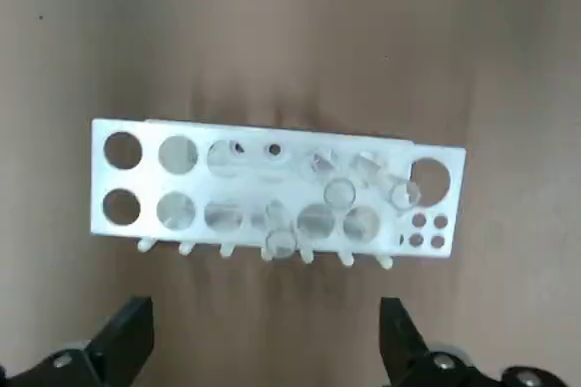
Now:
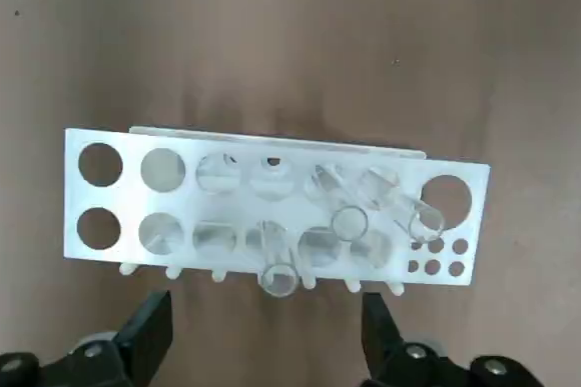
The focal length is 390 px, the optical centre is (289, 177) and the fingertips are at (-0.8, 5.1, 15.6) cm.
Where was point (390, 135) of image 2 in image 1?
[381, 126]
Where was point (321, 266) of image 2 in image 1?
[317, 239]
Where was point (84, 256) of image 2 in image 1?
[108, 232]
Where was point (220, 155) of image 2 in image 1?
[228, 142]
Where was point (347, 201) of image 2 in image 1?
[338, 177]
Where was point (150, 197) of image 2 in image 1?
[167, 179]
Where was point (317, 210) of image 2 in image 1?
[313, 189]
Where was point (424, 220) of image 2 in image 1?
[408, 196]
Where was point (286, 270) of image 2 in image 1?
[287, 236]
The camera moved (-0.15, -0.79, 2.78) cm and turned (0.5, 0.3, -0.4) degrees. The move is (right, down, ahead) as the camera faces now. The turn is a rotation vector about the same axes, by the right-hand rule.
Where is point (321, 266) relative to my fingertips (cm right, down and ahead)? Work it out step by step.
Match in image 1: (317, 239)
Lens distortion: small
Without the rotation = (317, 239) rotated by (-0.5, -0.3, 0.4) degrees = (315, 243)
Shift in y = 243 - 266 = -23 px
Pixels from centre = 243 - 177 = 66 px
Depth = (focal length × move down - pixels from centre × move ahead) / shift = (390 × (-0.79) - 66 × 2.78) / (-23) = (-308.1 - 183.48) / (-23) = -491.58 / (-23) = 21.4 cm
Right of the camera = (x - centre x) × depth / focal length = (321 - 289) × 21.4 / 390 = 1.8 cm
Down from the camera = (y - centre y) × depth / focal length = (266 - 177) × 21.4 / 390 = 4.9 cm
From the fingertips = (right, down, depth) - fingertips = (1.8, 4.9, 21.4) - (-0.8, 5.1, 15.6) = (2.6, -0.2, 5.8) cm
Would closing now pinch that exact spot? no
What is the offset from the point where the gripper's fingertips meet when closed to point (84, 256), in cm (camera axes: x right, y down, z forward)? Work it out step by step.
Match in image 1: (108, 232)
Lens distortion: small
Without the rotation = (108, 232) rotated by (-0.5, -0.3, 0.4) degrees = (105, 234)
Shift in y = 234 - 256 = -22 px
Pixels from centre = 234 - 177 = 57 px
Depth = (focal length × move down - pixels from centre × move ahead) / shift = (390 × (-0.79) - 57 × 2.78) / (-22) = (-308.1 - 158.46) / (-22) = -466.56 / (-22) = 21.2 cm
Right of the camera = (x - centre x) × depth / focal length = (84 - 289) × 21.2 / 390 = -11.1 cm
Down from the camera = (y - centre y) × depth / focal length = (256 - 177) × 21.2 / 390 = 4.3 cm
From the fingertips = (right, down, depth) - fingertips = (-11.1, 4.3, 21.2) - (-0.8, 5.1, 15.6) = (-10.3, -0.8, 5.6) cm
Would closing now pinch that exact spot? no
